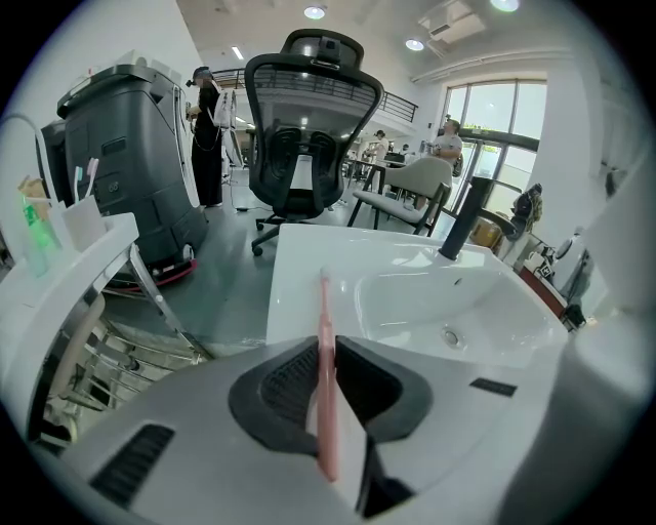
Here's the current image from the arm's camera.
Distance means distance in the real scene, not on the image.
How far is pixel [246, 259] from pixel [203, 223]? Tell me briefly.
Approximately 502 mm.
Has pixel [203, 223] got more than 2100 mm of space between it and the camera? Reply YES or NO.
NO.
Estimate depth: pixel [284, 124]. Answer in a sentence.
That's 484 mm.
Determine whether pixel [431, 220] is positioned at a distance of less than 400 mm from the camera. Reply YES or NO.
NO.
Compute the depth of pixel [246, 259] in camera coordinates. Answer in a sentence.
That's 879 mm.
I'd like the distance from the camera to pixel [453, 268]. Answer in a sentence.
Its depth is about 249 mm.
